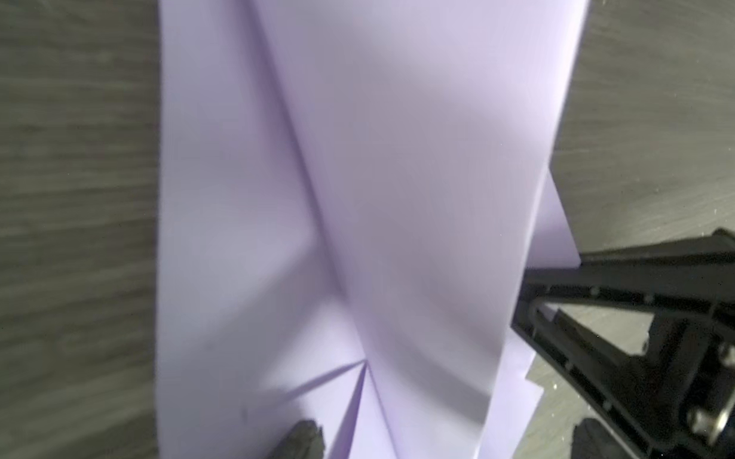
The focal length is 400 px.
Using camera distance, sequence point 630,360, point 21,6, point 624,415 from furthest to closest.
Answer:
point 630,360
point 624,415
point 21,6

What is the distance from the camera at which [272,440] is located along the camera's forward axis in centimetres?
10.9

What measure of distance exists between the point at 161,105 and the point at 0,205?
0.030 meters

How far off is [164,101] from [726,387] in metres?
0.151

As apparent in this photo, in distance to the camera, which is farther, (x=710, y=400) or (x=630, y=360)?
(x=630, y=360)

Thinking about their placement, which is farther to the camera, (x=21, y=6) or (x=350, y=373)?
(x=350, y=373)

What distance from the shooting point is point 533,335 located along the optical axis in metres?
0.127

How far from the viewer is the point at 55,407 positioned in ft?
0.307

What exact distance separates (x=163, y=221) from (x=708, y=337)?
0.458 feet

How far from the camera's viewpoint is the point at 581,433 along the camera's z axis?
83mm

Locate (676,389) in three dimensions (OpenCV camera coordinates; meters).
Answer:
(0.091, 0.045, 0.105)

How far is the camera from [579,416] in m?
0.197

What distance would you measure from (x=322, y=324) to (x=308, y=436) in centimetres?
2.5

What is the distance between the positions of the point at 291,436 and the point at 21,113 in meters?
0.075

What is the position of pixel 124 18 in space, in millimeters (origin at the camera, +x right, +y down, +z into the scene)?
(-45, -37, 85)

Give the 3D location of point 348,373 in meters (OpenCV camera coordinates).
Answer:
(-0.004, 0.037, 0.115)

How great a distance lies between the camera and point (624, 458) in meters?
0.071

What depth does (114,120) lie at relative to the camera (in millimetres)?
87

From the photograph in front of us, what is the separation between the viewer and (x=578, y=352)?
0.122 m

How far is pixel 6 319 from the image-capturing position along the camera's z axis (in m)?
0.087

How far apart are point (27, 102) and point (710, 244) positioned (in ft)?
0.581

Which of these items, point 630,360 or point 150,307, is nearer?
point 150,307

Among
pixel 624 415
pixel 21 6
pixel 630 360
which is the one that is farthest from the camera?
pixel 630 360
